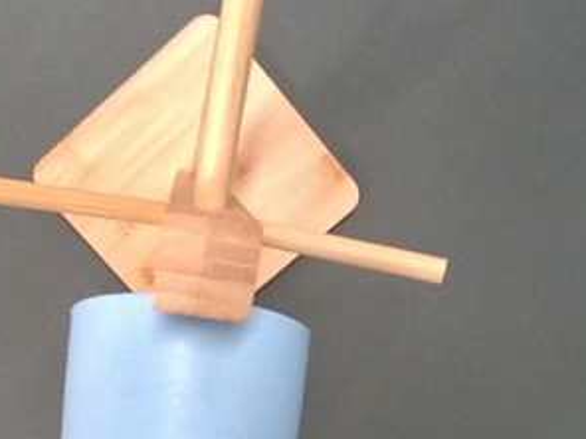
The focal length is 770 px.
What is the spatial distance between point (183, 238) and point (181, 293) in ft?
0.04

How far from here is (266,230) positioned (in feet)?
0.89

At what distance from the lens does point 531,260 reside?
1.842 feet

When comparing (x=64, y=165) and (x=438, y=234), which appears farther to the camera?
(x=438, y=234)

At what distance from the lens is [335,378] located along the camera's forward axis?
21.67 inches

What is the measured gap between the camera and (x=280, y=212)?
0.52m

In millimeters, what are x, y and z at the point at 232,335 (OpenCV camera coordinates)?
(-17, 32, 209)

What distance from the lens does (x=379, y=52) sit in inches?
21.01

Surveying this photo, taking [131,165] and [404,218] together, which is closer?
[131,165]

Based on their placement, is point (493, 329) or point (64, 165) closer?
point (64, 165)

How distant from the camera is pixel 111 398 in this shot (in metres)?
0.21

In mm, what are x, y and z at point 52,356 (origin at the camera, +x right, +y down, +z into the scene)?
(-170, 97, 520)

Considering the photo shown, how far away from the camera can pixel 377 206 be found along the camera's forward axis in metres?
0.54

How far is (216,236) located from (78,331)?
68 mm

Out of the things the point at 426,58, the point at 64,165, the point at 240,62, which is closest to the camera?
the point at 240,62

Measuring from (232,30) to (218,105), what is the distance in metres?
0.02

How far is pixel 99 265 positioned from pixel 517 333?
11.74 inches

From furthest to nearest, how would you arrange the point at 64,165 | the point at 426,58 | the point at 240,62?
1. the point at 426,58
2. the point at 64,165
3. the point at 240,62

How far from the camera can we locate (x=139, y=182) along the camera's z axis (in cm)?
50.9

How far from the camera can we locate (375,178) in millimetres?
541

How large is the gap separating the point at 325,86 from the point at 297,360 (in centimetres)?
32.8

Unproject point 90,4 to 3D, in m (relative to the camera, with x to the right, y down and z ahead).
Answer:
(-0.132, -0.139, 0.503)

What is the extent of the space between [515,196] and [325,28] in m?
0.17
